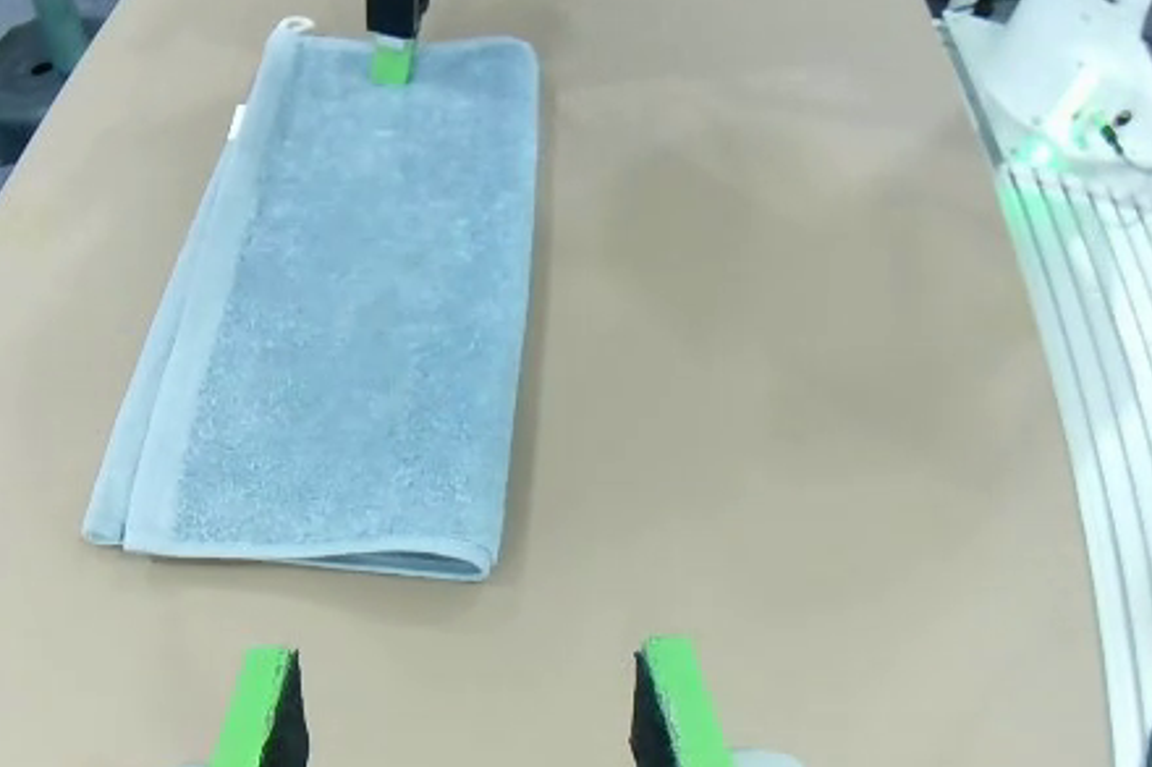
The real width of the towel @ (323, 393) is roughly 18.0 cm.
